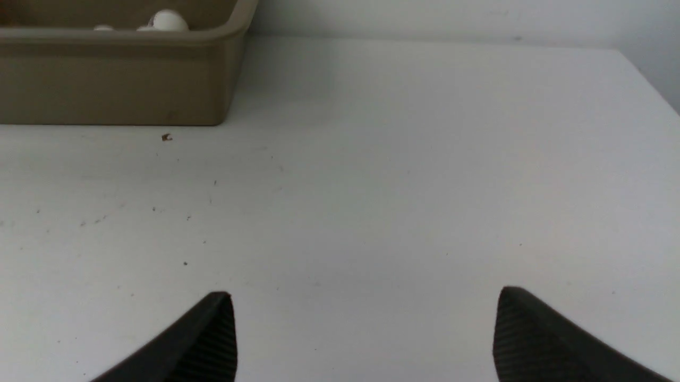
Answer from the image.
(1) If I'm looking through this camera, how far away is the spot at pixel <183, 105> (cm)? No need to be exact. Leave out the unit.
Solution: 39
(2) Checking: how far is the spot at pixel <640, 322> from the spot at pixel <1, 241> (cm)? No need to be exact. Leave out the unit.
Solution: 39
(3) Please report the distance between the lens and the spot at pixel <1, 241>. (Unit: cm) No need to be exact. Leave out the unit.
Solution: 31
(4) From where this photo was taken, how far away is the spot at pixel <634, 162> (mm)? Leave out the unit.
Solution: 402
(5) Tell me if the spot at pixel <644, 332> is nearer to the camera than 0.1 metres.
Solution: no
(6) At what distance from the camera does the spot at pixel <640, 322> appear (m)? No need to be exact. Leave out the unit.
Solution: 0.28
